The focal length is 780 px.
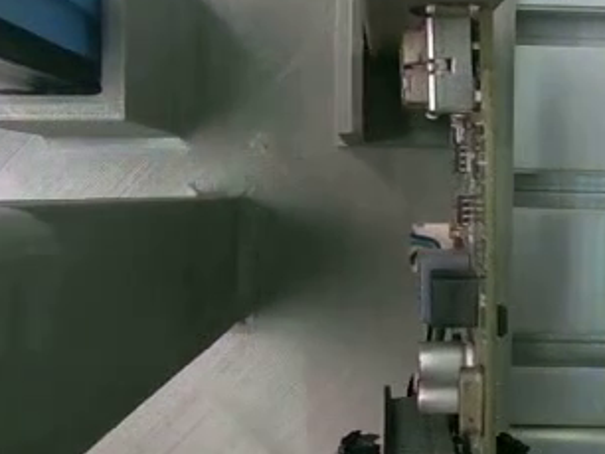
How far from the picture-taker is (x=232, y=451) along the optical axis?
19.5 cm

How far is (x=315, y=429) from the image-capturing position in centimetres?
19.2

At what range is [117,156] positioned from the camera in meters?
0.19

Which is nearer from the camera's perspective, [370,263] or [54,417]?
[54,417]

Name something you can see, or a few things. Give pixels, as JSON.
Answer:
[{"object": "gpu", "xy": [471, 194]}]

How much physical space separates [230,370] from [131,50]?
81 millimetres

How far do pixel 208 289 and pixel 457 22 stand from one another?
6.8cm

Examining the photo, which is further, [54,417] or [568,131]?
[568,131]

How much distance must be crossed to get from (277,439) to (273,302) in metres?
0.03

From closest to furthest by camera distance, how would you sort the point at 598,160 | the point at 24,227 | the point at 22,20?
the point at 24,227 → the point at 22,20 → the point at 598,160

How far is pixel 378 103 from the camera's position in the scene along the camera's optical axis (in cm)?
15.5

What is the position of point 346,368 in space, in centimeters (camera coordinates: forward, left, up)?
(19.0, -1.1, -3.5)

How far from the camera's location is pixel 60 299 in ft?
0.22

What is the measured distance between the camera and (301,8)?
0.614ft

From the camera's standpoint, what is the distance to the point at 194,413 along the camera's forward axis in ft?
0.64

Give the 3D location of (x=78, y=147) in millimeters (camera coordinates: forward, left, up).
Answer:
(194, 53, 19)

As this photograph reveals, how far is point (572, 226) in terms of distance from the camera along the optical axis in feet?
0.61
